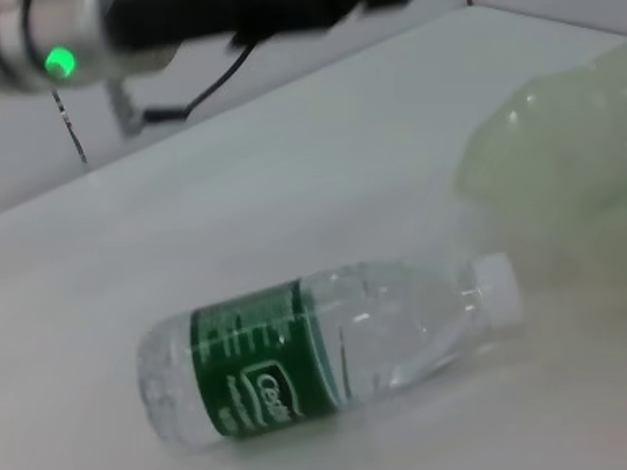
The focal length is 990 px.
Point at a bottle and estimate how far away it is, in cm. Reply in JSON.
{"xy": [273, 358], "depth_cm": 43.4}
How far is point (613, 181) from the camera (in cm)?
55.5
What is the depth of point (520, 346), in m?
0.461
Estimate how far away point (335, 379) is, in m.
0.438
